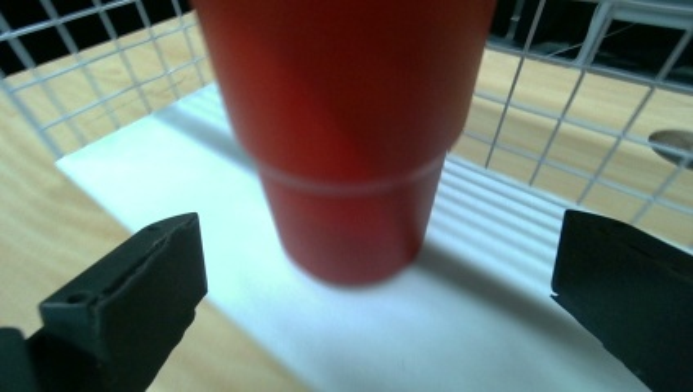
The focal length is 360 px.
> The spot at pixel [272, 167] — depth? No need to be exact. Spell it out.
Eleven centimetres
> Estimate how far the spot at pixel [362, 304] lies from the spot at pixel [330, 226] in the physical scene. No need to be exact. Spell it out.
Five centimetres
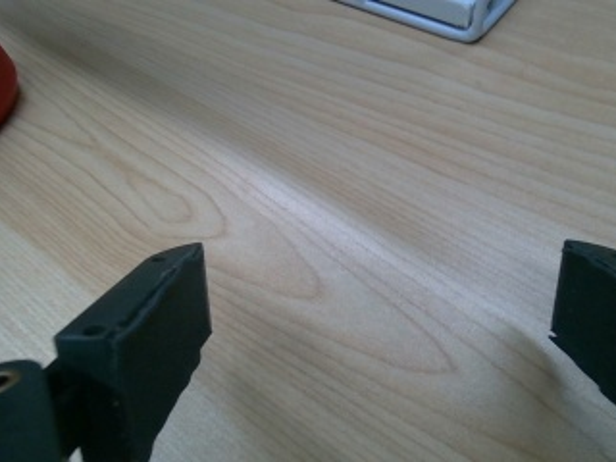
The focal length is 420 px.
> The spot at pixel [384, 176] — depth? No need to be exact. Spell it out.
Fourteen centimetres
> Estimate how far the spot at pixel [436, 276] lies from the spot at pixel [147, 24] in the physical scene. No need to be exact. Spell it out.
Eighteen centimetres
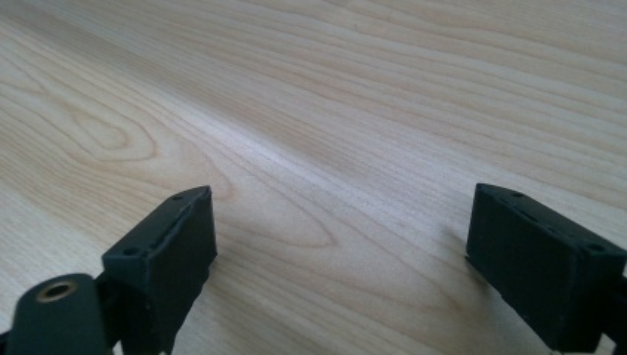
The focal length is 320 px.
> The spot at pixel [194, 283] — depth? No need to be exact. Spell it out.
Eight centimetres
> Estimate how far the spot at pixel [107, 98] lies from the spot at pixel [67, 24] in the physical scene. No need to be exact. Spell it out.
Six centimetres
